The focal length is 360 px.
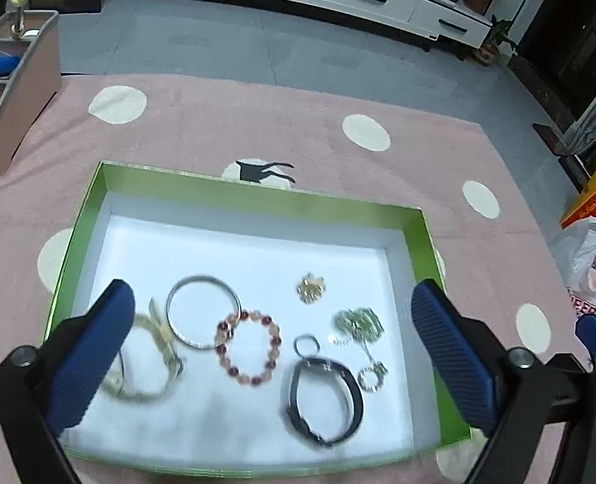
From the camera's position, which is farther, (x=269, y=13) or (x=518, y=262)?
(x=269, y=13)

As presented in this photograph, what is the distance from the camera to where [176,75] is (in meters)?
0.407

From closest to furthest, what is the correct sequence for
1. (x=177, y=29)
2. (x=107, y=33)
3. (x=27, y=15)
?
(x=27, y=15), (x=107, y=33), (x=177, y=29)

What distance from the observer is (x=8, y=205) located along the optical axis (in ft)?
0.850

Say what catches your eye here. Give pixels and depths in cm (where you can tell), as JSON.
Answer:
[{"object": "green-walled box", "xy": [248, 191], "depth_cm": 27.4}, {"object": "red bead bracelet", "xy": [249, 353]}, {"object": "small ring", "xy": [305, 344]}, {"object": "stationery caddy", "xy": [18, 102], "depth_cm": 26.1}, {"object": "gold flower brooch", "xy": [311, 288], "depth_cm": 32.0}, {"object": "black wristband", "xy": [325, 400], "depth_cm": 27.0}]

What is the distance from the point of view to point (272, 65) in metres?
1.291

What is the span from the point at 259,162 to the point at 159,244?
14.9 centimetres

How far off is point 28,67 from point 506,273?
23.65 inches

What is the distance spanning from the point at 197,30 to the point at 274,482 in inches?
60.85

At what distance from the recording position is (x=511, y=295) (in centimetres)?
39.7

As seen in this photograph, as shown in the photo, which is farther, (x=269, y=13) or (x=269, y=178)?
(x=269, y=13)

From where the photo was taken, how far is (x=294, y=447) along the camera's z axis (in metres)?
0.244

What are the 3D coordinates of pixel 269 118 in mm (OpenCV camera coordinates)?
(-34, -151, 425)

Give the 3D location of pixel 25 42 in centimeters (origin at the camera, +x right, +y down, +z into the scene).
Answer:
(-28.0, -19.2, 25.0)

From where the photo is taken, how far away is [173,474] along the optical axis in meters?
0.208

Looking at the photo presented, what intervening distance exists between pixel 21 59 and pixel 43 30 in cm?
4.6

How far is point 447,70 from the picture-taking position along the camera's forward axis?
1.814 m

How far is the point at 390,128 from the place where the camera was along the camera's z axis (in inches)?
19.41
